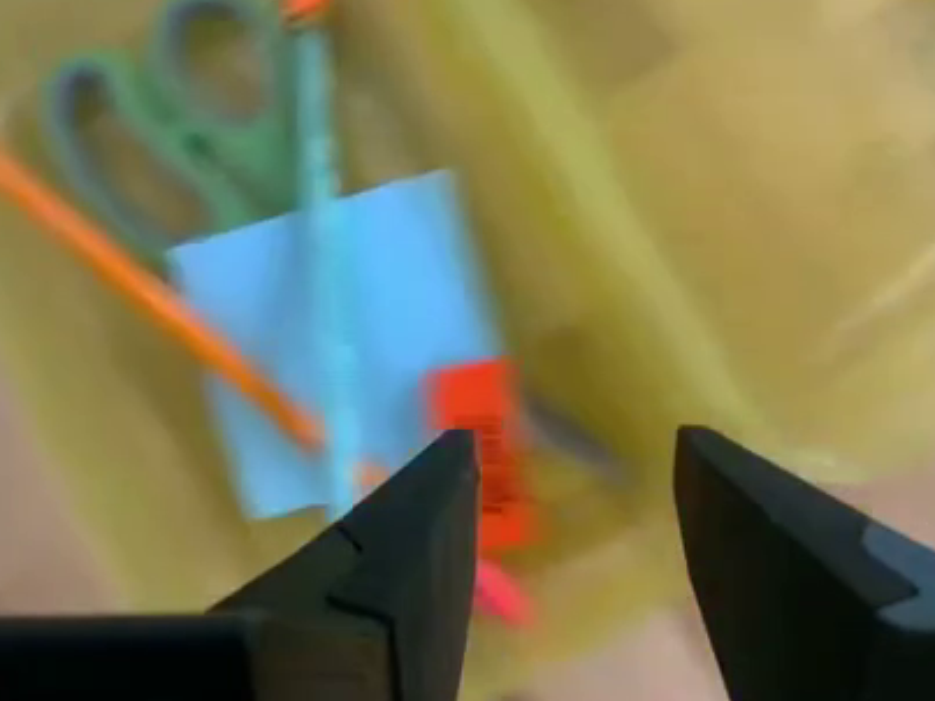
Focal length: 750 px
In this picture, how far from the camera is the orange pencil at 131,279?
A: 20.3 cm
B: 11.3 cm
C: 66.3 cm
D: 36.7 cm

A

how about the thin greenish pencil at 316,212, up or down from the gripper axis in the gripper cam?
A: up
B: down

A

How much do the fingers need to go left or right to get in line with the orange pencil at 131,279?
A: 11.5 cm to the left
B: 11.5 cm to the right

A

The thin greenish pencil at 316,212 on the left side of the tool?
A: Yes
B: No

A

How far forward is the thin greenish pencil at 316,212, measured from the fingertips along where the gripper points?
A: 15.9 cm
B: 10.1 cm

B

